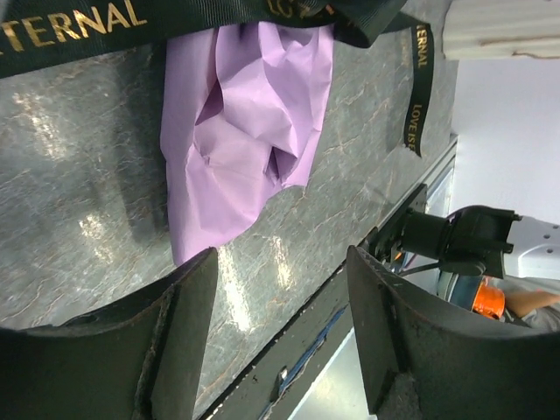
Input: From this vantage point, how far off is the spot at (255,298)?
Options: 18.1 cm | 27.8 cm
Output: 27.8 cm
Input: I need to know: is the spot at (119,248) over 10 cm from the camera?
Options: No | Yes
Output: Yes
Input: Please tell me whether the spot at (293,266) or the spot at (414,353) is farther from the camera.
Options: the spot at (293,266) | the spot at (414,353)
Output: the spot at (293,266)
Input: What is the direct line distance between the spot at (129,34) and the spot at (414,353)?
Options: 7.4 cm | 31.3 cm | 15.2 cm
Output: 15.2 cm
Input: Is it the case that the spot at (223,379) is closer to the camera than the spot at (129,34)?
Options: No | Yes
Output: No
